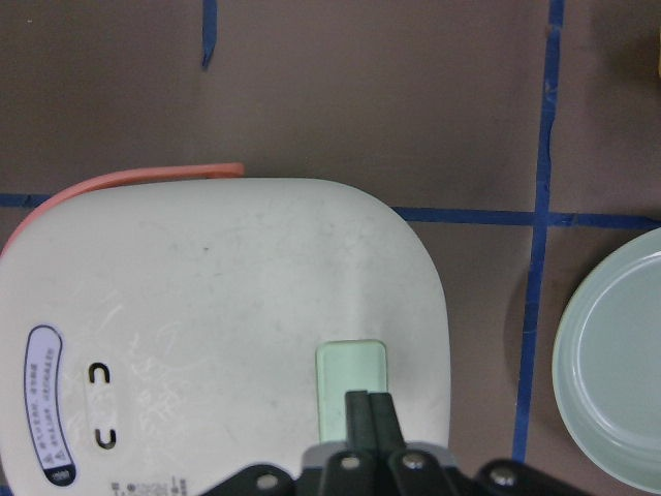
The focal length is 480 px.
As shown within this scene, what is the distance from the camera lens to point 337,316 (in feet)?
0.569

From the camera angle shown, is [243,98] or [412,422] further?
[243,98]

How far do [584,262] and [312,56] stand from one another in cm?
24.9

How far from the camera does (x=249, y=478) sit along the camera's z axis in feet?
0.347

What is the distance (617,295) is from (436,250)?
0.425ft

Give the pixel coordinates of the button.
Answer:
(349, 389)

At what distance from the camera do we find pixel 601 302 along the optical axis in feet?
1.103

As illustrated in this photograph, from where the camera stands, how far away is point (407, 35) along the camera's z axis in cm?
33.8

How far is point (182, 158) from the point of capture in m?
0.354

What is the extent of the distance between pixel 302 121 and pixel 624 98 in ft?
0.754

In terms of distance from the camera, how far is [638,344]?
34.6 centimetres

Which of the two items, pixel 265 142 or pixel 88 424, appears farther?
pixel 265 142

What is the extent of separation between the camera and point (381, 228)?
7.01 inches

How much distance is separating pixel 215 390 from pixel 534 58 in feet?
1.006

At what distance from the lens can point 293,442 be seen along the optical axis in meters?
0.178

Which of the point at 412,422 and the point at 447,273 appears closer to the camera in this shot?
the point at 412,422

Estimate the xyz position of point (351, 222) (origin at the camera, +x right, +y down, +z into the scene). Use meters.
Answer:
(0.005, -0.008, 0.175)

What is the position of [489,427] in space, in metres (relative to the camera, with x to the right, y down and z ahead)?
(0.117, 0.141, 0.368)
